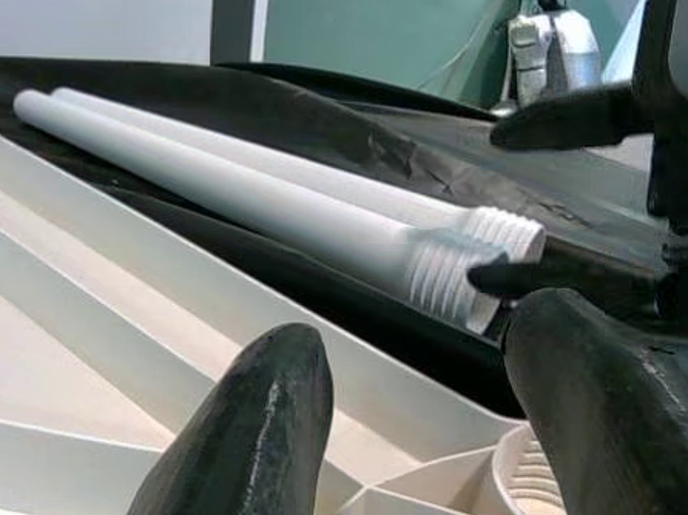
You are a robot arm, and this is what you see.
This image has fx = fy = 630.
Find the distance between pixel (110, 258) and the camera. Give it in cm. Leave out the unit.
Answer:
31.9
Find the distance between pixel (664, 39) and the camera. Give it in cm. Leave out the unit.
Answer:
17.5
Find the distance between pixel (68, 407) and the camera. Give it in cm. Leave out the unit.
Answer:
22.1
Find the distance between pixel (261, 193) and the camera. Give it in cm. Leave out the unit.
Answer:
35.5
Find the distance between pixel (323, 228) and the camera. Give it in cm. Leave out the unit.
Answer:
32.9
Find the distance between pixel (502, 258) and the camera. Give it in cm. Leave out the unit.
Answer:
28.7
